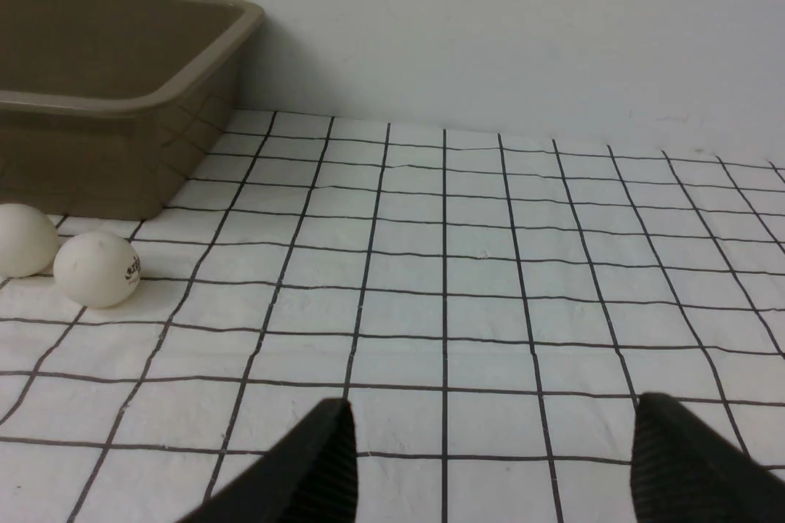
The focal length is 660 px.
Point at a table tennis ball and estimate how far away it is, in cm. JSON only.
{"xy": [26, 233], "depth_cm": 35.3}
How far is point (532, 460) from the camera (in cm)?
29.6
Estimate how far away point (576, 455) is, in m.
0.301
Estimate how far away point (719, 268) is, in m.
0.440
